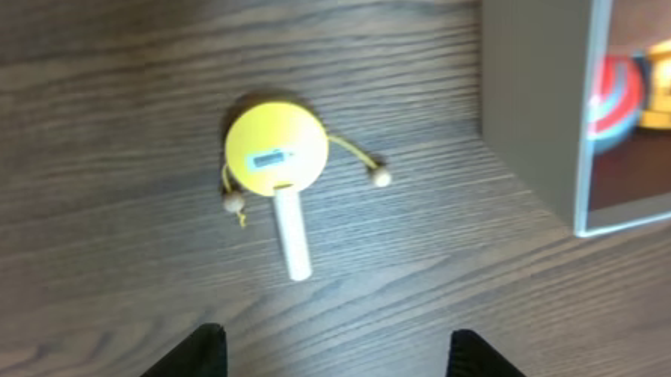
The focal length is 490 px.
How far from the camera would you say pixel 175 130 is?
0.24 m

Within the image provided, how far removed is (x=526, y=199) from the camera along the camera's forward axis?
29.7cm

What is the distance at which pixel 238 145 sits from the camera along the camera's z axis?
0.24 meters

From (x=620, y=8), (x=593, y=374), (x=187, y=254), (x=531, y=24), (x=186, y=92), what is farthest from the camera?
(x=593, y=374)

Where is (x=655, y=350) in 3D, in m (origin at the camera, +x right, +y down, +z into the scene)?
(0.260, 0.132, 0.395)

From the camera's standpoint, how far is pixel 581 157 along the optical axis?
17.6 cm

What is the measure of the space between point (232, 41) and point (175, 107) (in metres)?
0.04

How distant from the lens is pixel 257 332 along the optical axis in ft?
1.03

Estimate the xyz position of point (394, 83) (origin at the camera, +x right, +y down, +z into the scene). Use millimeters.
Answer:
(30, -53, 247)

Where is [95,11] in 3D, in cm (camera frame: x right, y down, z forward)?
(-10.3, -7.6, 20.9)

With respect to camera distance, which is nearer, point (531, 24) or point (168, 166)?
point (531, 24)

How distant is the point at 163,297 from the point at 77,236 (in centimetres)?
6.0

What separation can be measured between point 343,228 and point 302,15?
0.12 m

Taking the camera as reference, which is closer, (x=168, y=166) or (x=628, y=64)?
(x=628, y=64)

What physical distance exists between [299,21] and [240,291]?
0.530 ft

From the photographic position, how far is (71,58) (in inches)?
8.53

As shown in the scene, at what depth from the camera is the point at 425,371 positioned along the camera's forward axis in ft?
1.18

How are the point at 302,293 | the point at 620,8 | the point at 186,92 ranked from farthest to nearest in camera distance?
the point at 302,293 → the point at 186,92 → the point at 620,8

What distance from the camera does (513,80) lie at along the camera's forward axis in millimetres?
216

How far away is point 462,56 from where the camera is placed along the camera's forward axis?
0.804 ft

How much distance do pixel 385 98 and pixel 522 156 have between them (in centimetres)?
7.3

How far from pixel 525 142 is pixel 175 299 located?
21.3 centimetres
